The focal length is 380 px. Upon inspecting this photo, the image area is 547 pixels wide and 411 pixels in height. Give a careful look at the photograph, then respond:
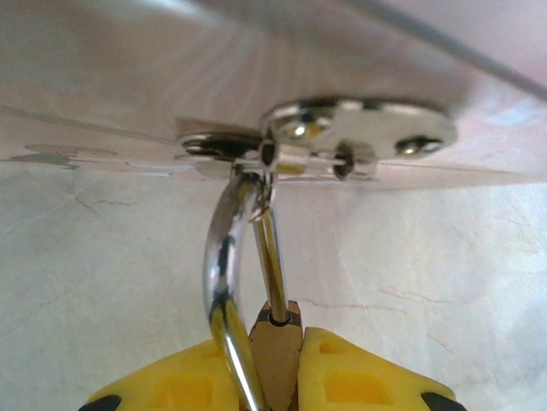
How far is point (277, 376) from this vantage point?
0.254 feet

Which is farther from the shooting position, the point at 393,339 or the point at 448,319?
the point at 448,319

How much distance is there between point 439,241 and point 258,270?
0.103 meters

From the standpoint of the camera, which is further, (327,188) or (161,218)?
(327,188)

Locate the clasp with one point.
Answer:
(347, 137)

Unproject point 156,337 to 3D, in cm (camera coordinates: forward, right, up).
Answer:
(10.0, -3.1, -3.5)

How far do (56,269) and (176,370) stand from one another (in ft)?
0.129

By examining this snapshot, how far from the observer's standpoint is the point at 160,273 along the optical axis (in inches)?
3.98

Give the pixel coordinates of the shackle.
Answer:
(224, 257)

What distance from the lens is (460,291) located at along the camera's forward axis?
0.623 ft

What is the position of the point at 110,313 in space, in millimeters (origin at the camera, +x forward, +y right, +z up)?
(93, -41, -27)

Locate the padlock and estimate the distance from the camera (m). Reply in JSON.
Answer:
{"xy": [278, 335], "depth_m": 0.085}

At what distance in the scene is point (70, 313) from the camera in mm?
88

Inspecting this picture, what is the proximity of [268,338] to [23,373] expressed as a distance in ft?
0.180

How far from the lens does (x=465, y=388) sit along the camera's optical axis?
0.189 metres

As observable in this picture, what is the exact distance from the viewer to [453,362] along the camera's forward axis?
7.23 inches

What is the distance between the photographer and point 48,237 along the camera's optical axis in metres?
0.086

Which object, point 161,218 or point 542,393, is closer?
point 161,218

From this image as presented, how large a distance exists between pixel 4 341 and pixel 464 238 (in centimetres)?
19.3

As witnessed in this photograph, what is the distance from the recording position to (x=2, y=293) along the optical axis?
8.0 cm
